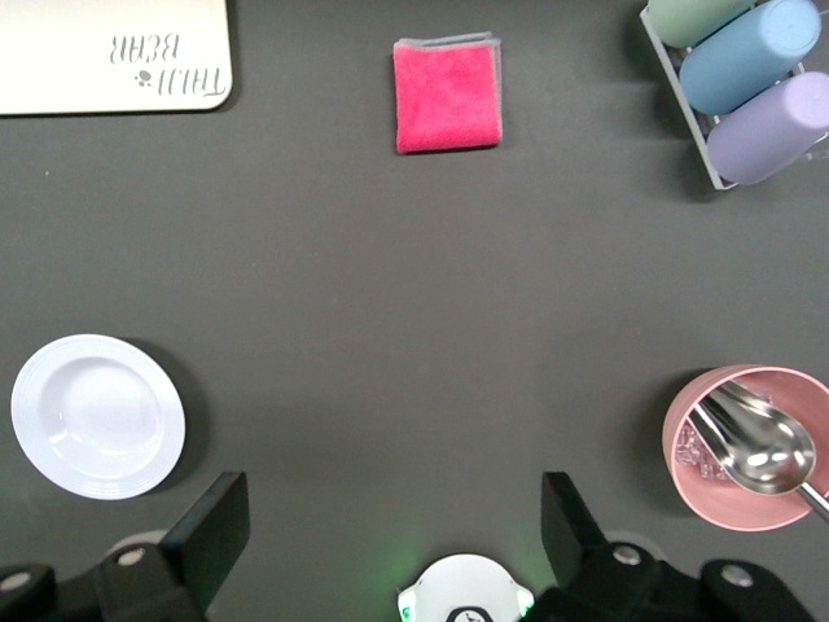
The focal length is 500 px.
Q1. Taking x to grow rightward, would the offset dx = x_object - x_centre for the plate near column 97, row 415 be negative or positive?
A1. negative

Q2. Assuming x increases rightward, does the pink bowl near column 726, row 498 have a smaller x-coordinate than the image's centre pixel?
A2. no

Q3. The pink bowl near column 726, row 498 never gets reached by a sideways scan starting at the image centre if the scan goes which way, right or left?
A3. left

